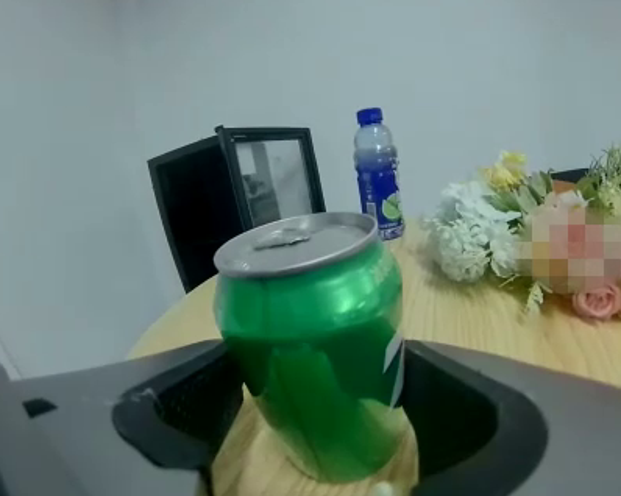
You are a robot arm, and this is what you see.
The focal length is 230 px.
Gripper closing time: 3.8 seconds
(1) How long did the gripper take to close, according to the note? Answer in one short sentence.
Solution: The gripper took 3.8 seconds to close.
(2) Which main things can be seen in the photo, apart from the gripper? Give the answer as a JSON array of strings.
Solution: ["green can", "plastic bottle with a blue cap", "black-framed object", "flowers", "wooden table"]
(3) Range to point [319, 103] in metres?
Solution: roughly 0.96 m
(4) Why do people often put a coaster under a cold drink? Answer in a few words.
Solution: To protect the surface from moisture
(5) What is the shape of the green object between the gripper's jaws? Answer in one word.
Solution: Cylinder
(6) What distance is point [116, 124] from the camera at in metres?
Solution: roughly 0.96 m
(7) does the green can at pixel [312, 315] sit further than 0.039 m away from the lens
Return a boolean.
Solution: true
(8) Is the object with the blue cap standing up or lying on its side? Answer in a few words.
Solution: Standing upright
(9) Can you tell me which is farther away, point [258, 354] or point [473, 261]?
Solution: point [473, 261]
